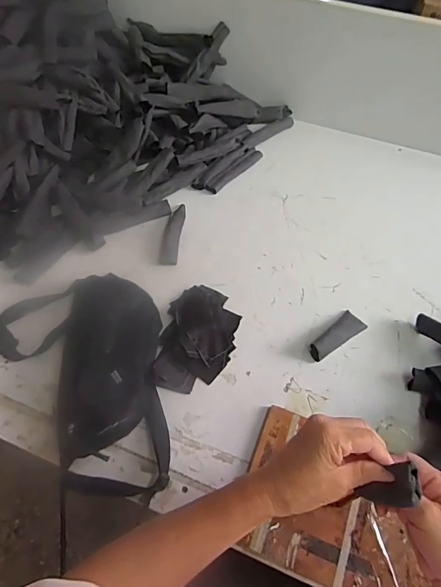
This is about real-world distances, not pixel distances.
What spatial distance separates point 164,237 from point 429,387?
1.611 ft

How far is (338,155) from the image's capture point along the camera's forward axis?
3.027 feet

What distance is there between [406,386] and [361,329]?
106 millimetres

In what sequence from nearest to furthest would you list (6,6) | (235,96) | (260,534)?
(260,534) < (6,6) < (235,96)

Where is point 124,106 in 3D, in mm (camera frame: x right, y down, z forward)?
(-199, -386, 836)

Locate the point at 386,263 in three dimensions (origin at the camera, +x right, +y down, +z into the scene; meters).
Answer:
(0.298, -0.054, 0.727)

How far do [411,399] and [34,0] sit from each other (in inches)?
37.06

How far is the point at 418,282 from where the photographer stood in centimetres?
70.9

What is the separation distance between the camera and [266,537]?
0.497 m

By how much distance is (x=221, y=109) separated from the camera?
0.877 meters

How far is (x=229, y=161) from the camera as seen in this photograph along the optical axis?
0.862 meters

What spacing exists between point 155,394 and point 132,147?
0.478 meters

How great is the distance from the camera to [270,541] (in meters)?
0.495

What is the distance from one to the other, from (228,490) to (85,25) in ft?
2.921

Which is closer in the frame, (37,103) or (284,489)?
(284,489)

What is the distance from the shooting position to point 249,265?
2.413 feet

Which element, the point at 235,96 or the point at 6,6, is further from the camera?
the point at 235,96

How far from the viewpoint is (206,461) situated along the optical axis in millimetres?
554

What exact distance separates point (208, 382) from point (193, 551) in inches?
11.57

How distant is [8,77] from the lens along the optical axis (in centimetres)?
73.2

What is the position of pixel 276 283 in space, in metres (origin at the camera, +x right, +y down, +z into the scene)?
(0.099, -0.018, 0.712)

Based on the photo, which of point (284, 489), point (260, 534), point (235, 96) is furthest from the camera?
point (235, 96)

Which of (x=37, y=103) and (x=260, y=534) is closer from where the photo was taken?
(x=260, y=534)
